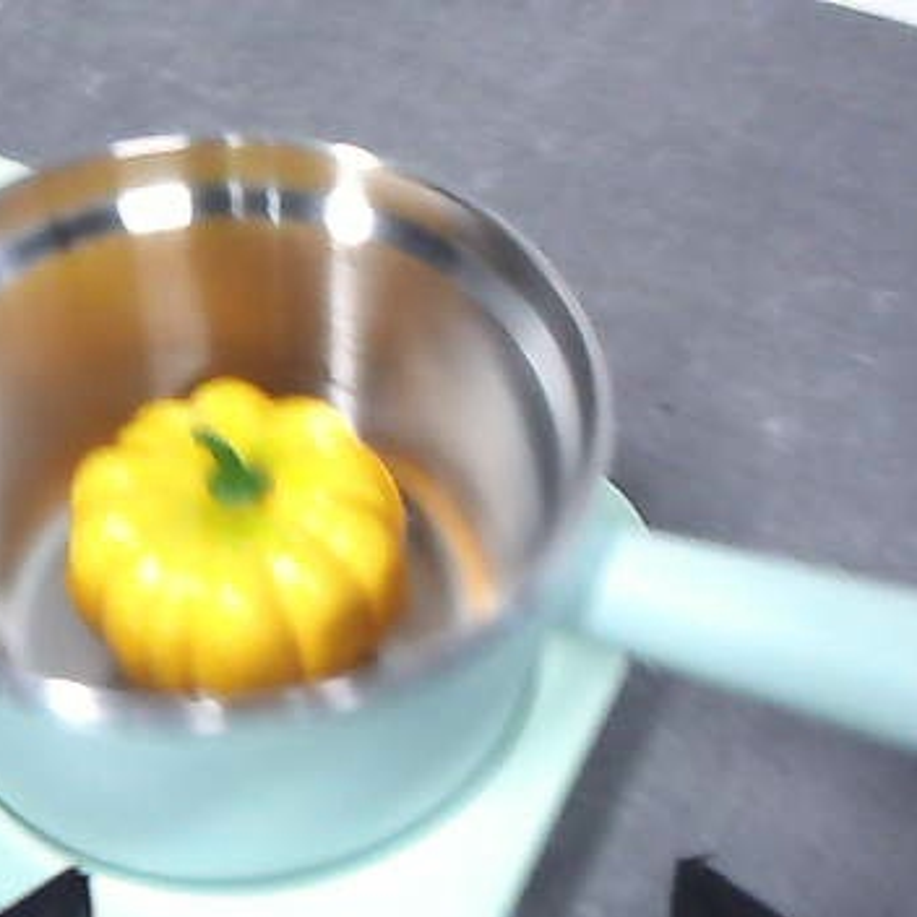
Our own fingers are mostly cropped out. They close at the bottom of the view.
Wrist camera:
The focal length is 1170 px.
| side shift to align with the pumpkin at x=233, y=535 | left 0.033 m |
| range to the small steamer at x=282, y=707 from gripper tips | 0.078 m |
